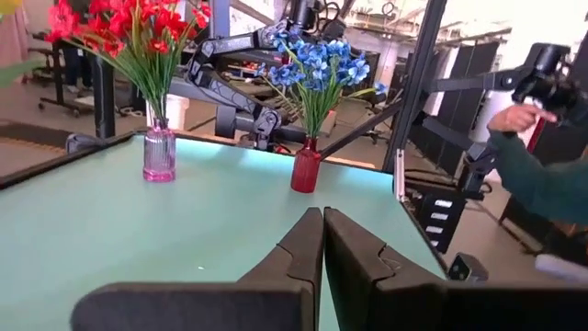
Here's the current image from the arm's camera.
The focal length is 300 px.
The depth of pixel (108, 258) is 38.1 centimetres.
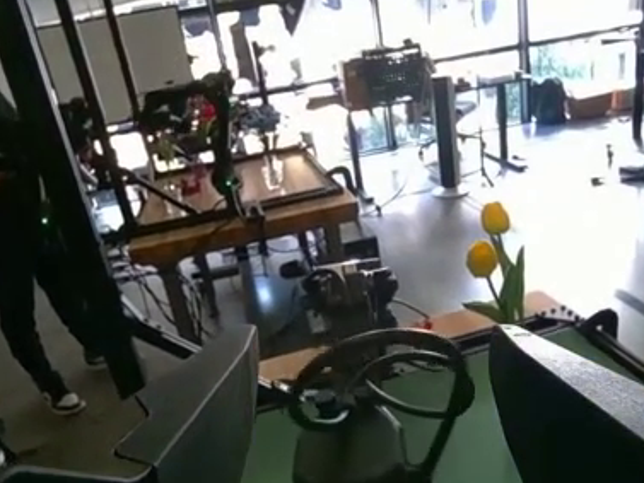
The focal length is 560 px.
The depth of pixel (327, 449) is 30.2 centimetres.
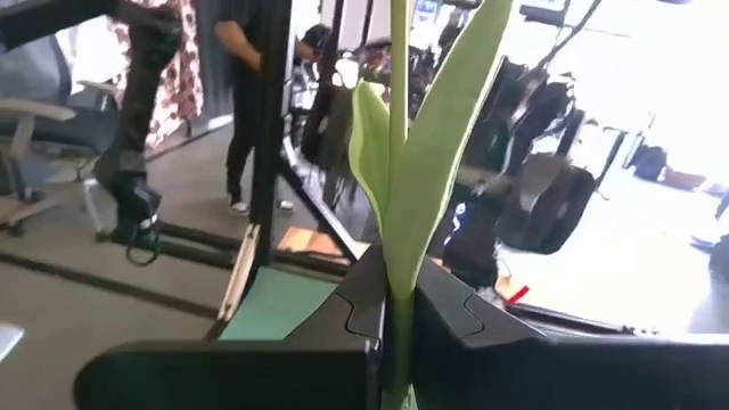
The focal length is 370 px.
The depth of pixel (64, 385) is 130.6 centimetres.
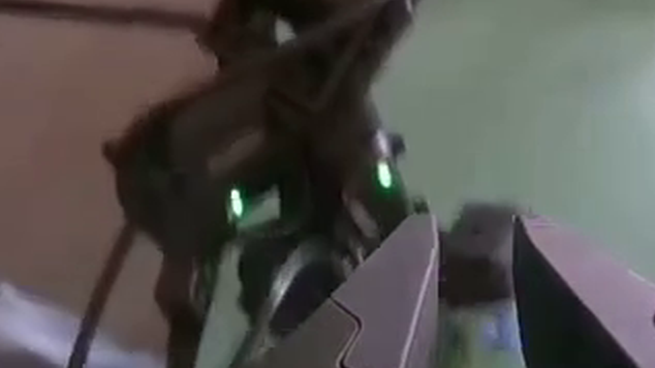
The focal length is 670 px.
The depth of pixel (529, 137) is 58.9 centimetres.
